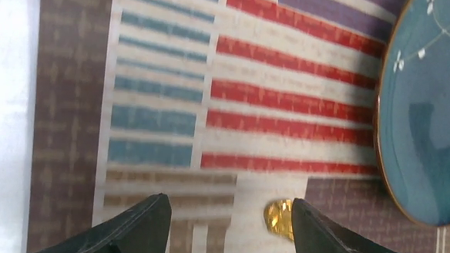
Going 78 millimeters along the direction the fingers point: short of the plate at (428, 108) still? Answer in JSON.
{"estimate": true}
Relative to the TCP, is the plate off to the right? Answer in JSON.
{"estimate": true}
